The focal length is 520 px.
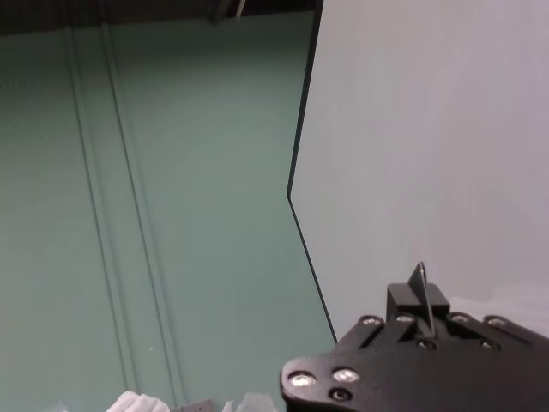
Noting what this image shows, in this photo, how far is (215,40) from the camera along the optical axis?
1869mm

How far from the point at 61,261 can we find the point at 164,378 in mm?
438

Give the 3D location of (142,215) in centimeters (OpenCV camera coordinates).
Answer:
(-41.7, 0.9, 155.3)

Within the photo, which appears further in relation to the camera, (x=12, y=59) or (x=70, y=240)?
(x=12, y=59)

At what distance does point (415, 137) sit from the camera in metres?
0.408

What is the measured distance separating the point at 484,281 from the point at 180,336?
1.194 meters

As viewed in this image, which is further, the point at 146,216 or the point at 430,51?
the point at 146,216

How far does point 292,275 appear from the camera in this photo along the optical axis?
156.8cm

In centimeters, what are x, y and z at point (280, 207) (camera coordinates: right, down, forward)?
(-0.8, -1.8, 165.0)

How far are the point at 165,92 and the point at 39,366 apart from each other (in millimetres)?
921

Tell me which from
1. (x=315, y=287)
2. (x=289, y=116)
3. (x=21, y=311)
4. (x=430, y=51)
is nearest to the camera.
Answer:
(x=430, y=51)

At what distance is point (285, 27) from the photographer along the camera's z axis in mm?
1950

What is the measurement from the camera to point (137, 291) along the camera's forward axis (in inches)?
57.65

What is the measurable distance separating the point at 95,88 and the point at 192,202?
0.512 m

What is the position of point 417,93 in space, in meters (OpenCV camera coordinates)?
(0.100, -0.088, 0.389)

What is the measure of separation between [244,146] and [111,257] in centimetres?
55.1

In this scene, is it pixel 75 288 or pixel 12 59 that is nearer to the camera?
pixel 75 288

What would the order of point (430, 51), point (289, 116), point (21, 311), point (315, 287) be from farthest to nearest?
point (289, 116)
point (315, 287)
point (21, 311)
point (430, 51)

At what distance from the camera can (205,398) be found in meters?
1.383

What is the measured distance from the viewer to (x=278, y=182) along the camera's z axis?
5.524ft

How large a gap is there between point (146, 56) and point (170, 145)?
361mm

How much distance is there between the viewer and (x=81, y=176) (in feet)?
5.168

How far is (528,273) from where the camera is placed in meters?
0.308
